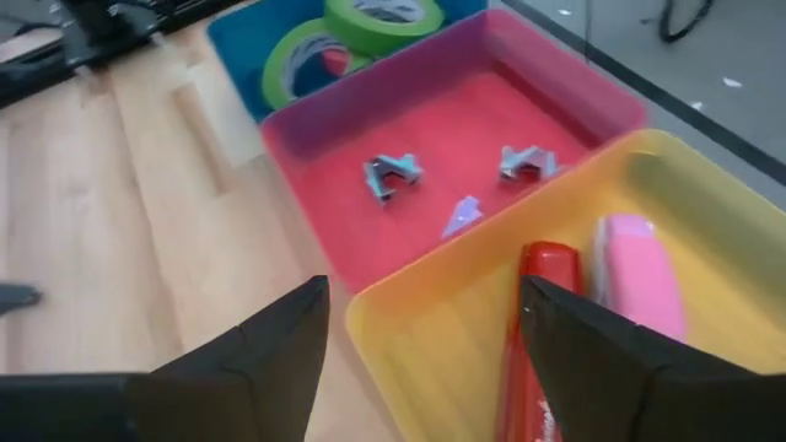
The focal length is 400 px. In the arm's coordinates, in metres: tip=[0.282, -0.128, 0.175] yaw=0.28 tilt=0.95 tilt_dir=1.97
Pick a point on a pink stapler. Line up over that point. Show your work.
Pink stapler: at (636, 289)
Spot straight below the gripper: (450, 404)
Offset right in the image ≈ 0.112 m
Offset up in the image ≈ 0.048 m
Image right, in the arm's axes = (cos(yaw), sin(yaw)) = (cos(0.28), sin(0.28)) = (0.961, 0.276)
Image up, in the arm's axes = (-sin(yaw), cos(yaw)) = (-0.276, 0.961)
Move = offset right × image right + offset up × image up = 0.112 × (0.961, 0.276) + 0.048 × (-0.276, 0.961) = (0.094, 0.077) m
Goal = tip + move = (0.282, -0.128) + (0.094, 0.077) = (0.376, -0.051) m
Distance to move = √(0.094² + 0.077²) = 0.122 m
Lined up to begin with (within 0.02 m)? 0.122 ≥ 0.02, so no
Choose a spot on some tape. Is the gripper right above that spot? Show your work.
Tape: at (375, 25)
Spot straight below the gripper: (450, 404)
Offset right in the image ≈ -0.042 m
Offset up in the image ≈ 0.317 m
Image right, in the arm's axes = (cos(yaw), sin(yaw)) = (cos(0.28), sin(0.28)) = (0.961, 0.276)
Image up, in the arm's axes = (-sin(yaw), cos(yaw)) = (-0.276, 0.961)
Move = offset right × image right + offset up × image up = -0.042 × (0.961, 0.276) + 0.317 × (-0.276, 0.961) = (-0.128, 0.293) m
Goal = tip + move = (0.282, -0.128) + (-0.128, 0.293) = (0.154, 0.165) m
Distance to move = √((-0.128)² + 0.293²) = 0.320 m
Lined up (within 0.02 m)? 0.320 ≥ 0.02, so no
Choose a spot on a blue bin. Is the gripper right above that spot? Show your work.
Blue bin: at (247, 32)
Spot straight below the gripper: (450, 404)
Offset right in the image ≈ -0.194 m
Offset up in the image ≈ 0.382 m
Image right, in the arm's axes = (cos(yaw), sin(yaw)) = (cos(0.28), sin(0.28)) = (0.961, 0.276)
Image up, in the arm's axes = (-sin(yaw), cos(yaw)) = (-0.276, 0.961)
Move = offset right × image right + offset up × image up = -0.194 × (0.961, 0.276) + 0.382 × (-0.276, 0.961) = (-0.292, 0.314) m
Goal = tip + move = (0.282, -0.128) + (-0.292, 0.314) = (-0.010, 0.186) m
Distance to move = √((-0.292)² + 0.314²) = 0.429 m
Lined up (within 0.02 m)? 0.429 ≥ 0.02, so no
